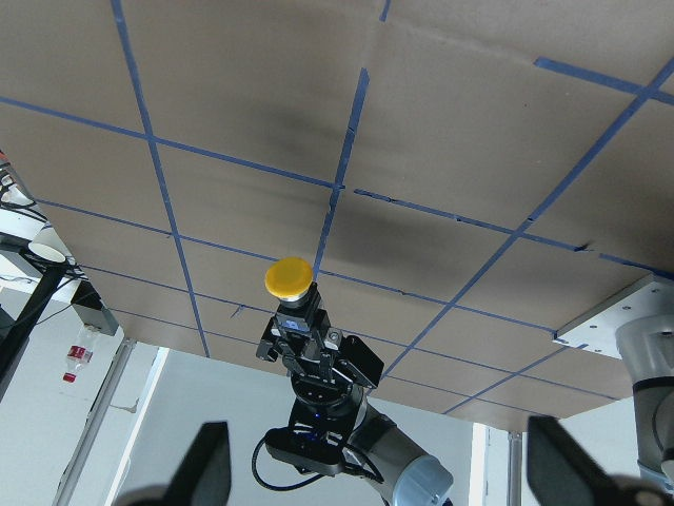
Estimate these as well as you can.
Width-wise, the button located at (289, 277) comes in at 42 millimetres.
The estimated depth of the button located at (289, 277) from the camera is 415 millimetres.
